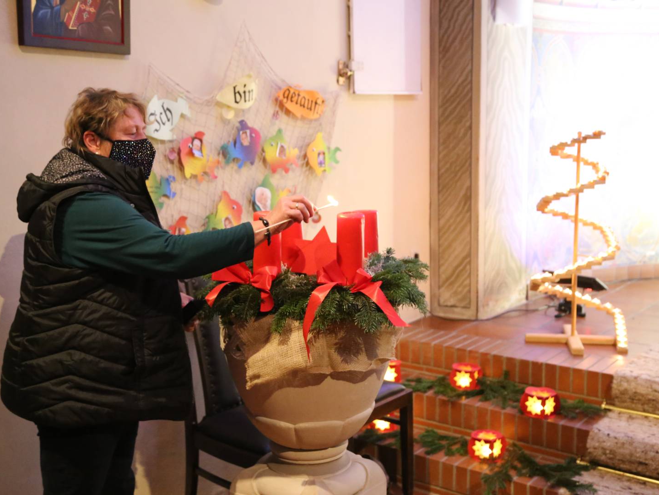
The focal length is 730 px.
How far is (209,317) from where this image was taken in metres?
1.86

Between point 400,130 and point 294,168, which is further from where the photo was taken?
point 400,130

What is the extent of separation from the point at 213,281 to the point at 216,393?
2.26ft

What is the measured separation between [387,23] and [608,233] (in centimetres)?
156

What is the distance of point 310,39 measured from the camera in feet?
10.8

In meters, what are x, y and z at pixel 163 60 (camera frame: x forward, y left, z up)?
(2.61, 0.59, 0.67)

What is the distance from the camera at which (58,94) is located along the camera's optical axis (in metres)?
2.29

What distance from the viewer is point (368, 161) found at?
12.3 ft

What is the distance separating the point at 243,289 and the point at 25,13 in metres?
1.10

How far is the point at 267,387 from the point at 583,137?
2406 mm

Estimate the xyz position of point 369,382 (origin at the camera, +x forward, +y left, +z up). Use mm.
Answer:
(1798, -97, -331)

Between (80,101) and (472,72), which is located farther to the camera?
(472,72)

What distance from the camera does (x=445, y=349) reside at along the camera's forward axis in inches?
146

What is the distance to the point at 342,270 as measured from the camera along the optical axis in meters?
1.75

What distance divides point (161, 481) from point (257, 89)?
1.58 m

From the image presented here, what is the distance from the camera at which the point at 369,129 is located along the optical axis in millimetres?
3738

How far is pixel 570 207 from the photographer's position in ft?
17.0

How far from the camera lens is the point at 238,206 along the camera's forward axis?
2935 millimetres

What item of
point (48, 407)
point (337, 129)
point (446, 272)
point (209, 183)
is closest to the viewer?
point (48, 407)

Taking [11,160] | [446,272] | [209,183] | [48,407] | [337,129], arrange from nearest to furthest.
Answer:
[48,407], [11,160], [209,183], [337,129], [446,272]

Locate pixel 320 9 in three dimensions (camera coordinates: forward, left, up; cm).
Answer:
(332, 4, 107)

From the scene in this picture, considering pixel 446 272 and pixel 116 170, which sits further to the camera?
pixel 446 272

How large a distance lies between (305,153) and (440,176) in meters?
1.21
